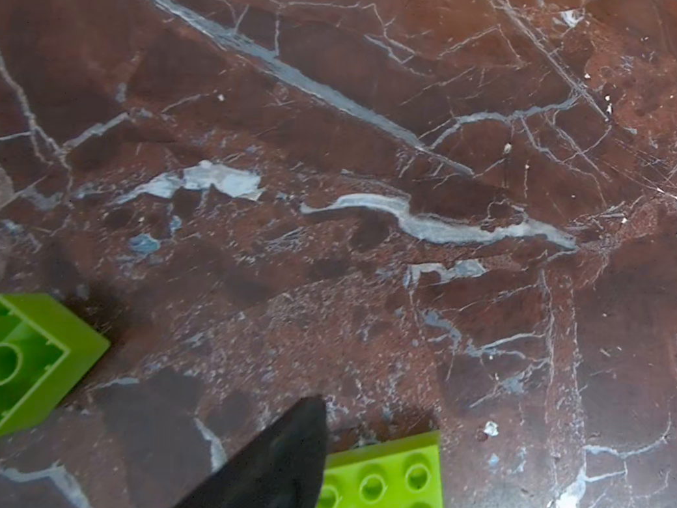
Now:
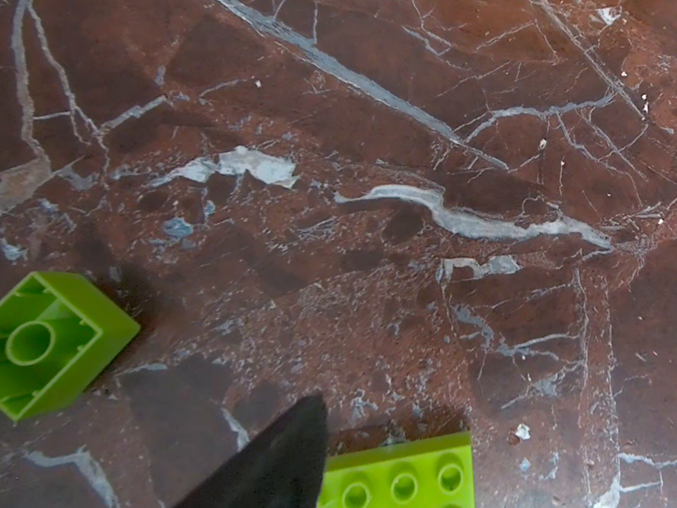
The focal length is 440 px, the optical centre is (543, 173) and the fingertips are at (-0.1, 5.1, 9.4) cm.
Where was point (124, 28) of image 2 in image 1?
[83, 46]
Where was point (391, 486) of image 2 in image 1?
[360, 487]
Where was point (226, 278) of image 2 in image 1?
[194, 291]
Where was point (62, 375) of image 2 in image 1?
[31, 394]
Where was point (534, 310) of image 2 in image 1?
[501, 311]
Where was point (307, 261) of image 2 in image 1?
[275, 272]
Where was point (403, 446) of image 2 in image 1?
[374, 447]
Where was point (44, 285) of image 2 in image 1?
[9, 307]
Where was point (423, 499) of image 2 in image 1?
[391, 498]
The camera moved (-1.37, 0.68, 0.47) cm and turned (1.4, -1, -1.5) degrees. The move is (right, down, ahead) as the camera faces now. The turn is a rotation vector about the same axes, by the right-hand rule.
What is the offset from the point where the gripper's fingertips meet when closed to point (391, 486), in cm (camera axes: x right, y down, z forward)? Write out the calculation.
In image 1: (360, 487)
Lens distortion: small
Without the rotation = (360, 487) rotated by (-1.4, 1, 1.5) degrees = (357, 496)
Parallax in x = 357 - 391 = -34 px
Pixels from centre = 357 - 543 = -186 px
Depth = (focal length * move right - pixels from centre * move ahead) / parallax = (440 * (-1.37) - (-186) * 0.47) / (-34) = (-602.8 - (-87.42)) / (-34) = -515.38 / (-34) = 15.2 cm
Right of the camera: about -5.2 cm
Down from the camera: about 10.1 cm
From the fingertips = (right, down, depth) - fingertips = (-5.2, 10.1, 15.2) - (-0.1, 5.1, 9.4) = (-5.1, 5.0, 5.8) cm
Is that point where the fingertips would close? no
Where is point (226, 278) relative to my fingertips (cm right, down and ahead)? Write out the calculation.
In image 1: (194, 291)
Lens distortion: small
Without the rotation = (194, 291) rotated by (-1.4, 1, 1.5) degrees = (201, 292)
Parallax in x = 201 - 226 = -25 px
Pixels from centre = 201 - 543 = -342 px
Depth = (focal length * move right - pixels from centre * move ahead) / parallax = (440 * (-1.37) - (-342) * 0.47) / (-25) = (-602.8 - (-160.74)) / (-25) = -442.06 / (-25) = 17.7 cm
Right of the camera: about -12.8 cm
Down from the camera: about 4.0 cm
From the fingertips = (right, down, depth) - fingertips = (-12.8, 4.0, 17.7) - (-0.1, 5.1, 9.4) = (-12.7, -1.1, 8.3) cm
Is that point where the fingertips would close? no
